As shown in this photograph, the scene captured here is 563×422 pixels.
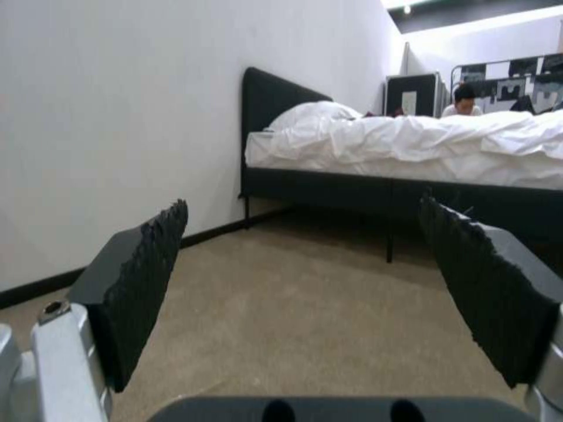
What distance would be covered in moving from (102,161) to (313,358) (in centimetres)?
109.5

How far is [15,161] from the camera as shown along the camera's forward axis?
1.014 meters

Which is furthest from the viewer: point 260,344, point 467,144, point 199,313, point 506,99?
point 506,99

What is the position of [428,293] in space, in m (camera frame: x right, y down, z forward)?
(0.603, 0.252, 1.175)

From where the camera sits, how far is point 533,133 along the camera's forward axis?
44.58 inches

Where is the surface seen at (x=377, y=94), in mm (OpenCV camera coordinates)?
(1510, -1421, 4548)

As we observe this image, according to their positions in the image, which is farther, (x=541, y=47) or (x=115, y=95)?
(x=541, y=47)

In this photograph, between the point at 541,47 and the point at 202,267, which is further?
the point at 541,47

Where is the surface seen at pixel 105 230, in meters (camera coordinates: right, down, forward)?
(-0.794, 0.061, 1.276)

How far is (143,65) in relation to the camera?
136.8cm

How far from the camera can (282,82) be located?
2.262m

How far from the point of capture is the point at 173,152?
5.072 ft

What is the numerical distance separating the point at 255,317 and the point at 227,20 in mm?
1444

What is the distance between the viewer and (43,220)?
1088 millimetres

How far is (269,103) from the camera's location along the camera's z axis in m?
2.133

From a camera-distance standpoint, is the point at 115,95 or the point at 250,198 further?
the point at 250,198

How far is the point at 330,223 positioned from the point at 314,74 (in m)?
1.208

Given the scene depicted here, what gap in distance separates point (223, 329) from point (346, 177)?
94.8cm

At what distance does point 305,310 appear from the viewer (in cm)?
104.1

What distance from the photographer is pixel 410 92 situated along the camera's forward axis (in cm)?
460.1

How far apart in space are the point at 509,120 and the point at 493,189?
8.99 inches

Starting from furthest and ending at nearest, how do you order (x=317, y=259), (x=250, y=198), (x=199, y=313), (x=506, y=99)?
(x=506, y=99), (x=250, y=198), (x=317, y=259), (x=199, y=313)

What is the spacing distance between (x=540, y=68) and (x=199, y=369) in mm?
5194
